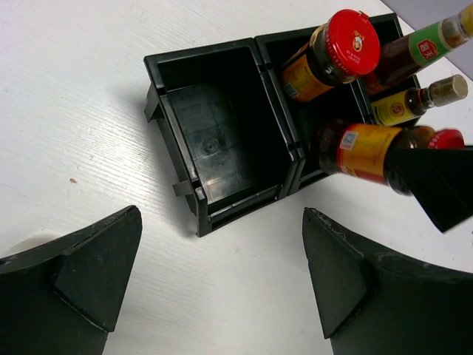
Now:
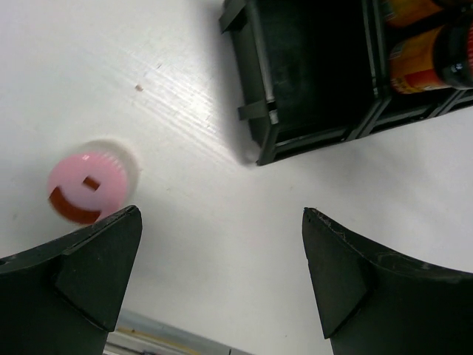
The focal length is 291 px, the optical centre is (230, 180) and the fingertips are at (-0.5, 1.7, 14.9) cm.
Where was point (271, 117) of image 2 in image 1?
[198, 193]
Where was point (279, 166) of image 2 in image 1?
[220, 233]
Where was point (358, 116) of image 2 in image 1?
[283, 177]
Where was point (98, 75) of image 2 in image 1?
[30, 174]
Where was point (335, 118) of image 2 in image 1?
[266, 180]
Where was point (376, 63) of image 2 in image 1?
[286, 132]
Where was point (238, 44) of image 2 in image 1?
[163, 129]
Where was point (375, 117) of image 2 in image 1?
[297, 176]
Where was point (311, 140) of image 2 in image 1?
[245, 204]
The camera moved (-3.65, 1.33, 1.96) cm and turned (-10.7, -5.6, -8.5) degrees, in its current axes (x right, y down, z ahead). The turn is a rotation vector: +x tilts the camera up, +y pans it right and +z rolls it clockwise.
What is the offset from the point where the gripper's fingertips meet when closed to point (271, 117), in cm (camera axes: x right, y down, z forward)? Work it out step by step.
Same point in image 1: (198, 193)
Lens distortion: small
Corrected for the turn = (198, 193) rotated by (10.7, 5.6, 8.5) degrees = (229, 136)
Shift in x = 229 - 271 = -42 px
Pixels from centre = 229 - 230 = -1 px
Depth = (focal length * move right - pixels from centre * move ahead) / shift = (291 * (-3.65) - (-1) * 1.96) / (-42) = (-1062.15 - (-1.96)) / (-42) = -1060.19 / (-42) = 25.2 cm
Right of the camera = (x - centre x) * depth / focal length = (271 - 230) * 25.2 / 291 = 3.6 cm
Down from the camera = (y - centre y) * depth / focal length = (117 - 180) * 25.2 / 291 = -5.5 cm
From the fingertips = (right, down, depth) - fingertips = (3.6, -5.5, 25.2) - (-0.5, 1.7, 14.9) = (4.1, -7.2, 10.3) cm
Between the fingers? no
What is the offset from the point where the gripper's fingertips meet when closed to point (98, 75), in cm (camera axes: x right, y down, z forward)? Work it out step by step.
Same point in image 1: (30, 174)
Lens distortion: small
Corrected for the turn = (30, 174) rotated by (10.7, 5.6, 8.5) degrees = (71, 94)
Shift in x = 71 - 98 = -27 px
Pixels from centre = 71 - 230 = -159 px
Depth = (focal length * move right - pixels from centre * move ahead) / shift = (291 * (-3.65) - (-159) * 1.96) / (-27) = (-1062.15 - (-311.64)) / (-27) = -750.51 / (-27) = 27.8 cm
Right of the camera ≈ -12.7 cm
Down from the camera ≈ -10.1 cm
From the fingertips = (right, down, depth) - fingertips = (-12.7, -10.1, 27.8) - (-0.5, 1.7, 14.9) = (-12.2, -11.8, 12.9) cm
Between the fingers? no
